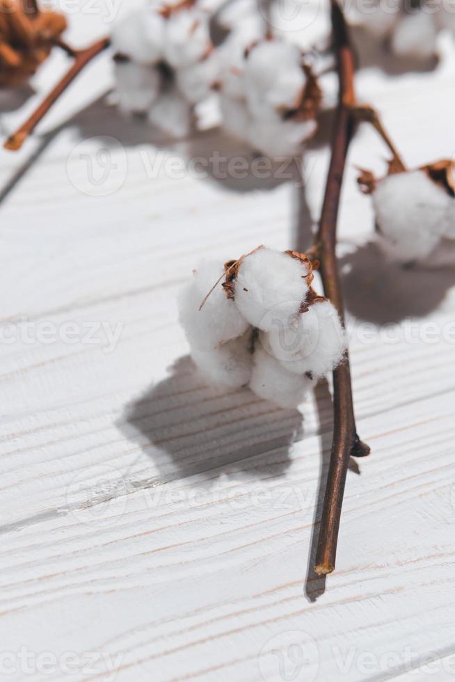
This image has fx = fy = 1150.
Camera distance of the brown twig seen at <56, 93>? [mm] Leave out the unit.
510
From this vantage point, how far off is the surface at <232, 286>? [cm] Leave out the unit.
40.4
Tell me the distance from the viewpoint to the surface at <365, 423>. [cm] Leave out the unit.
45.6
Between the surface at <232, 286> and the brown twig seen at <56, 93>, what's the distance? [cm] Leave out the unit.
15.9
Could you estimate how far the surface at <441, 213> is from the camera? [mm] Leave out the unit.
463
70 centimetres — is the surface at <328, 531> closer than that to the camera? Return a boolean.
true
